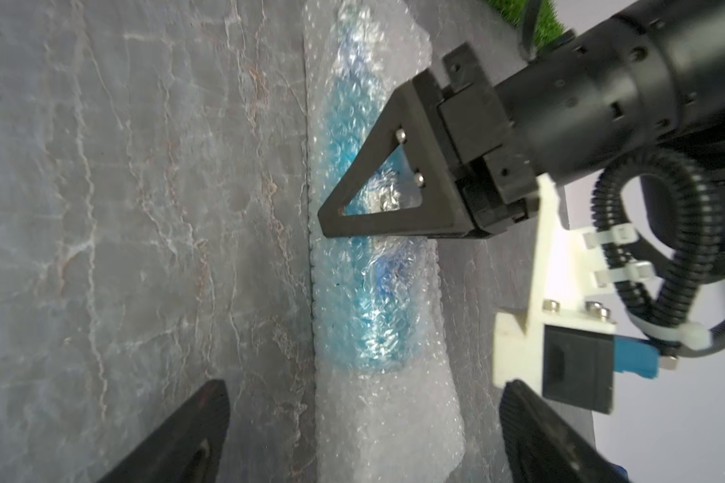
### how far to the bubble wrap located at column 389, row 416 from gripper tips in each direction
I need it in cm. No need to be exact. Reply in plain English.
Approximately 2 centimeters to the right, 8 centimeters down and 5 centimeters forward.

